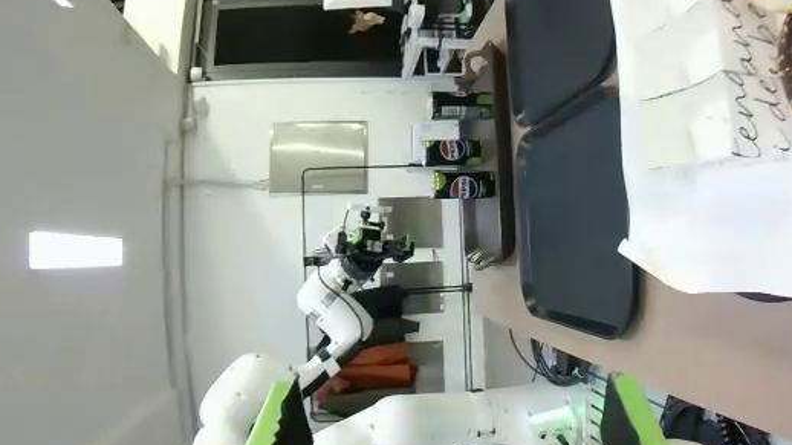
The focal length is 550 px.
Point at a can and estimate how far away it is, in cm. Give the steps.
Location: (459, 152)
Edges: (424, 152), (480, 152)
Apparent size = 480 - 424 = 56 px
Actual size ≈ 10.7 cm
Distance = focal length * actual size / apparent size = 550 * 10.7 / 56 = 105.1 cm
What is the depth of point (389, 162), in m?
4.936
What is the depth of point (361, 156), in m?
4.909
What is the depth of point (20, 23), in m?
2.188
